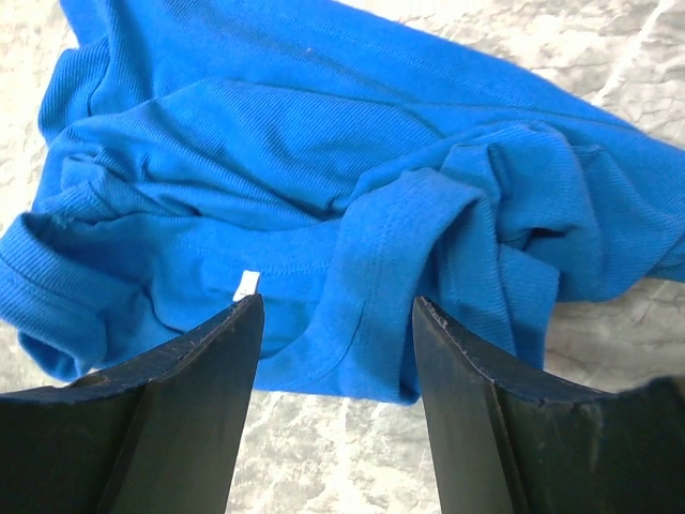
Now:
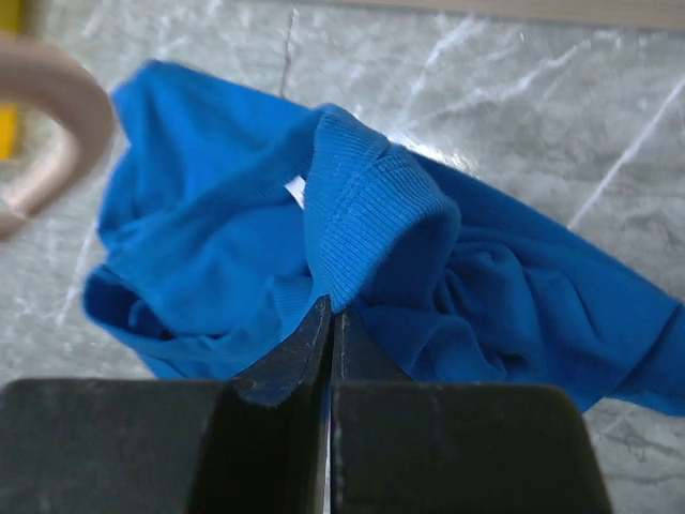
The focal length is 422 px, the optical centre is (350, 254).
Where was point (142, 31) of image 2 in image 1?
out of view
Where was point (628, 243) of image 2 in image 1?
[669, 95]
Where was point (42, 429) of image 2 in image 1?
on the gripper
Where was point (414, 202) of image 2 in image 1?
moved
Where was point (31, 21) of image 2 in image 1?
out of view
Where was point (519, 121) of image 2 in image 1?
out of view
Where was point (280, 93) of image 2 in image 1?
out of view
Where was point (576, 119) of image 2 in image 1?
out of view
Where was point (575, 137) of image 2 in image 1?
out of view
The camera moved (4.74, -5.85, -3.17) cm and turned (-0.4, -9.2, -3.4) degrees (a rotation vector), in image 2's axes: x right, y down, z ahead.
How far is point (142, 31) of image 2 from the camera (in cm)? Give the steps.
In image 1: out of view, so can't triangulate
Estimated depth: about 30.5 cm
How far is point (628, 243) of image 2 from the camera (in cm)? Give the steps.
In image 1: (669, 95)
Lens distortion: small
Corrected for the turn = (669, 95) rotated by (0.4, 9.2, 3.4) degrees = (804, 91)
Parallax in x = 804 - 628 = 176 px
Pixels from centre = 804 - 350 = 454 px
Depth = (focal length * move right - pixels from centre * move ahead) / parallax = (422 * 4.74 - 454 * (-3.17)) / 176 = (2000.28 - (-1439.18)) / 176 = 3439.46 / 176 = 19.5 cm
